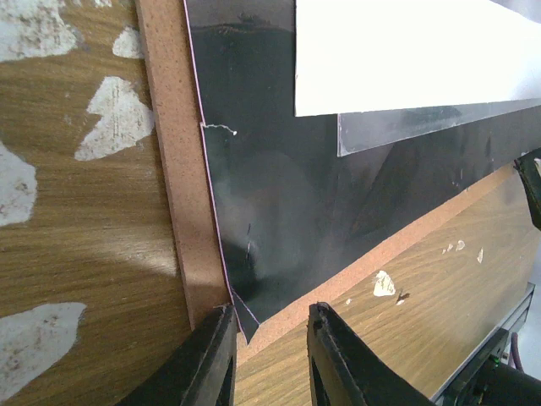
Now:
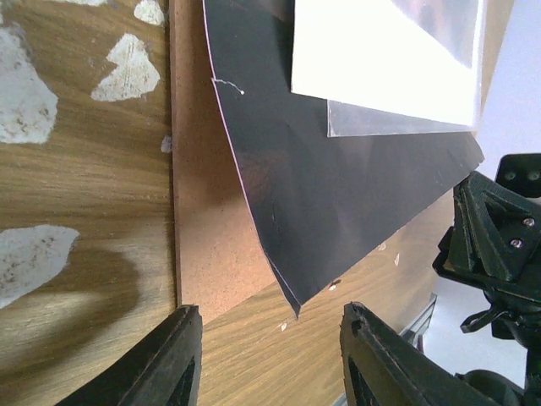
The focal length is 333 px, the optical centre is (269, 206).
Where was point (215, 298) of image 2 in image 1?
[256, 341]
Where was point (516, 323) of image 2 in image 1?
out of view
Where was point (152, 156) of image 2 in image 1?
[158, 207]
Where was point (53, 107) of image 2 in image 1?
[32, 180]
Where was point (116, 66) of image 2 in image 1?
[100, 117]
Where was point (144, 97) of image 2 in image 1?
[140, 144]
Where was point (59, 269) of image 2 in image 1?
[69, 346]
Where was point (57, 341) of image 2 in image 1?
out of view
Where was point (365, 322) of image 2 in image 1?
on the gripper
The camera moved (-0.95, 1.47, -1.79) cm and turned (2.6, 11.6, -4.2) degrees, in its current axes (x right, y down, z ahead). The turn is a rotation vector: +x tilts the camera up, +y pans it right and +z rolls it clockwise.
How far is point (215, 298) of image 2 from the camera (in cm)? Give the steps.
Match in image 1: (256, 341)
Lens distortion: small
Without the rotation = (256, 341) rotated by (-2.6, -11.6, 4.2) degrees = (175, 360)
Shift in y = 360 − 298 = 62 px
Pixels from centre = 360 − 206 = 154 px
Depth = (focal length × move down − pixels from centre × move ahead) / shift = (333 × 1.47 − 154 × (-1.79)) / 62 = (489.51 − (-275.66)) / 62 = 765.17 / 62 = 12.3 cm
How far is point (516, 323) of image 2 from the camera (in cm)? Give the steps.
Match in image 1: out of view, so can't triangulate
Depth ≈ 28.3 cm
